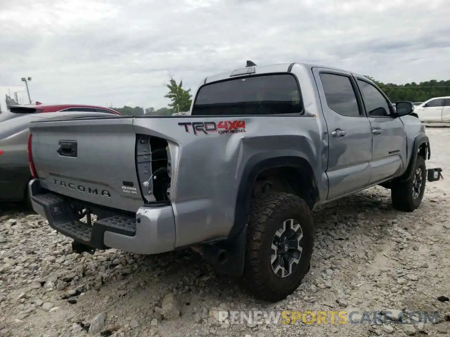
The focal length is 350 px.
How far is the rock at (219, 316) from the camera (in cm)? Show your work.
Opposite edges: (208, 316), (228, 316)
Actual size ≈ 14.7 cm
Apparent size = 228 − 208 = 20 px
Distance from the camera = focal length × actual size ÷ apparent size = 350 × 14.7 ÷ 20 = 257.2 cm
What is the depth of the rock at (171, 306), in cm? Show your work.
Opposite edges: (170, 293), (170, 319)
Actual size ≈ 19.9 cm
Apparent size = 319 − 293 = 26 px
Distance from the camera = focal length × actual size ÷ apparent size = 350 × 19.9 ÷ 26 = 267.9 cm
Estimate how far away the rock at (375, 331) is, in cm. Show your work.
Opposite edges: (367, 328), (382, 332)
Actual size ≈ 10.9 cm
Apparent size = √((382 − 367)² + (332 − 328)²) = 16 px
Distance from the camera = focal length × actual size ÷ apparent size = 350 × 10.9 ÷ 16 = 238.4 cm
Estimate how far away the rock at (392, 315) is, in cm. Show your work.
Opposite edges: (384, 313), (402, 315)
Actual size ≈ 13.3 cm
Apparent size = √((402 − 384)² + (315 − 313)²) = 18 px
Distance from the camera = focal length × actual size ÷ apparent size = 350 × 13.3 ÷ 18 = 258.6 cm
